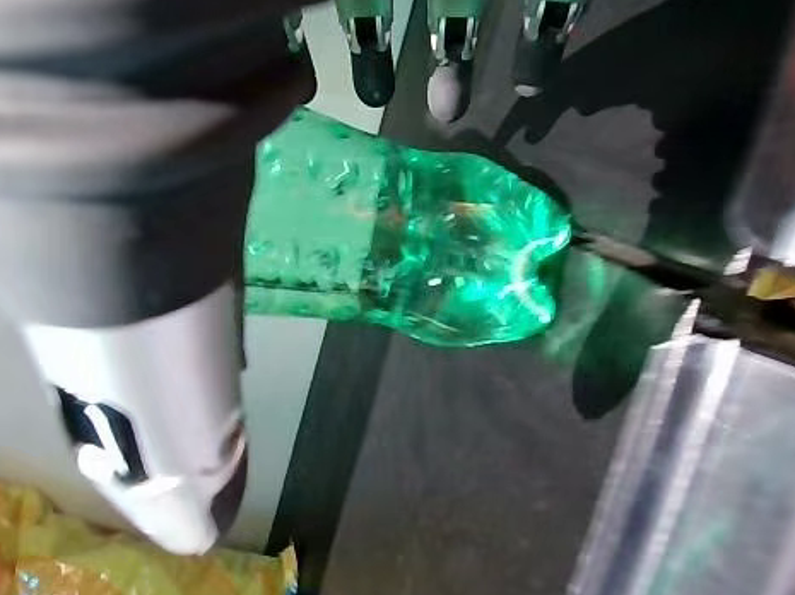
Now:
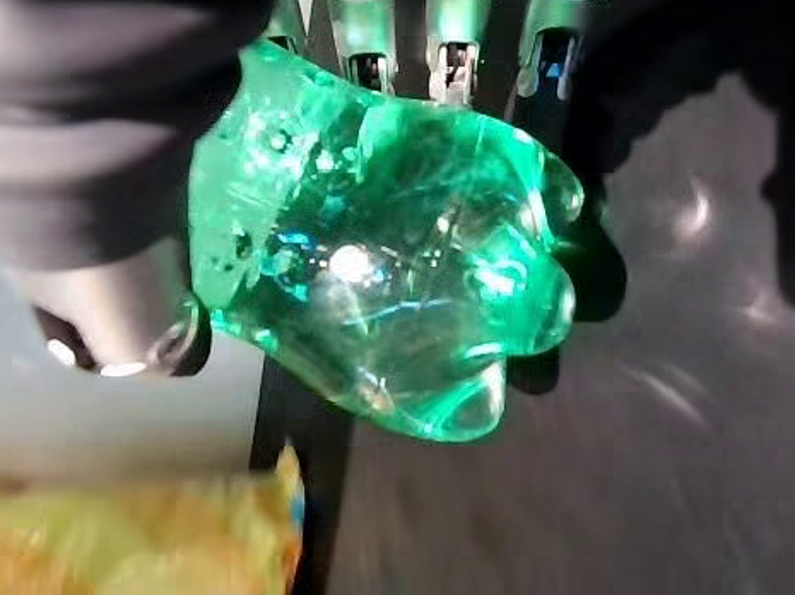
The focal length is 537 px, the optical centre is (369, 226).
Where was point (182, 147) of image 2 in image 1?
on the gripper
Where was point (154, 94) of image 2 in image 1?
on the gripper
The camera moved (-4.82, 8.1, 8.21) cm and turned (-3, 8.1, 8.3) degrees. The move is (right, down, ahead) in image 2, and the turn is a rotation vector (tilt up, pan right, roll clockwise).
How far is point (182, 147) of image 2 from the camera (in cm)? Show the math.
Same point in image 1: it moves with the camera, so can't triangulate
Estimated depth ≈ 6.5 cm
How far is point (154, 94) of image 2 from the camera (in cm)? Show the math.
Same point in image 1: it moves with the camera, so can't triangulate
Estimated depth ≈ 5.8 cm
